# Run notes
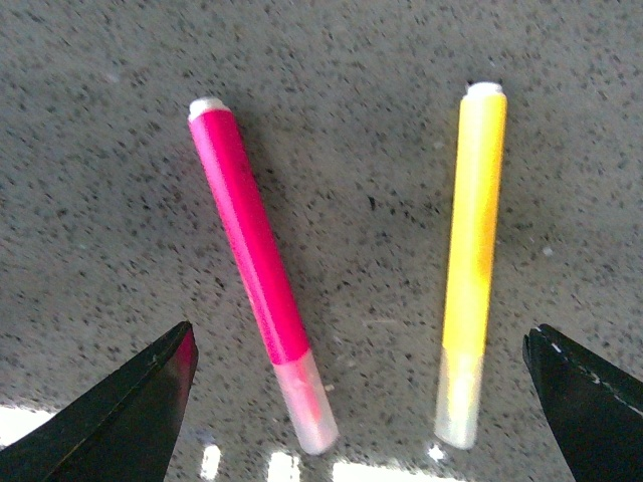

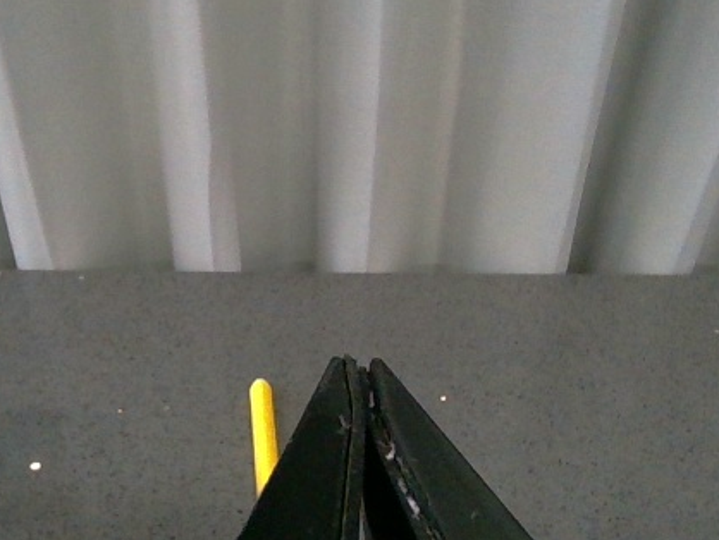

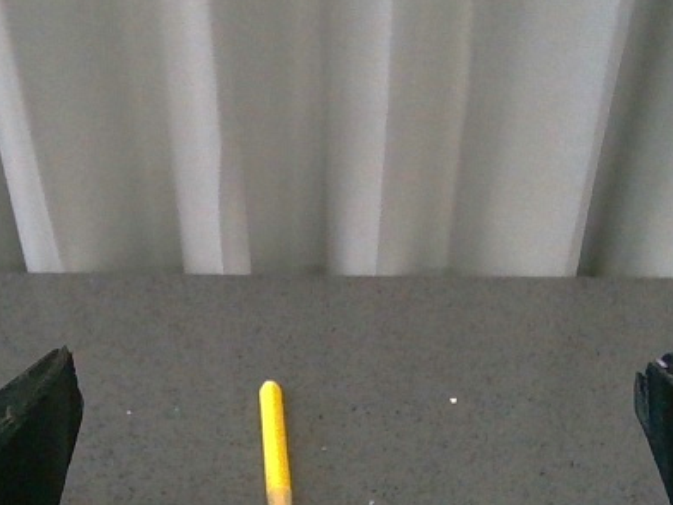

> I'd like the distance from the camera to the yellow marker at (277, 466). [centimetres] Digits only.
43.7
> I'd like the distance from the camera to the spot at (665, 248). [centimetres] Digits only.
66.5
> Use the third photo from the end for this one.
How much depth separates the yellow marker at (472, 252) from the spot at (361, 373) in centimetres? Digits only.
2.1
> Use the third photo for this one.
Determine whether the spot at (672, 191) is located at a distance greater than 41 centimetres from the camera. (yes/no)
yes
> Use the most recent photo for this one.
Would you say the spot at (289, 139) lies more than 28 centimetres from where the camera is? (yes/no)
yes
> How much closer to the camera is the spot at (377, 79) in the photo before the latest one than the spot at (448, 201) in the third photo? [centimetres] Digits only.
11.6
